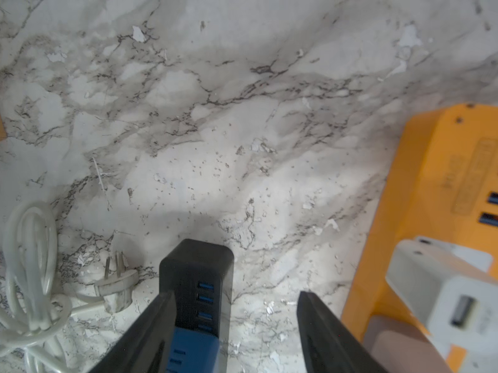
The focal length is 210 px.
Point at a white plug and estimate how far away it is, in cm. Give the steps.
Location: (114, 287)
Edge pixels: (96, 294), (136, 271)
Apparent size = √((136 − 96)² + (294 − 271)²) = 46 px
Physical size ≈ 4.1 cm
Depth = focal length × physical size ÷ apparent size = 210 × 4.1 ÷ 46 = 18.7 cm
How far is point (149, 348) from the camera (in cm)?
7.5
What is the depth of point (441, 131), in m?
0.101
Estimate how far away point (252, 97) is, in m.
0.148
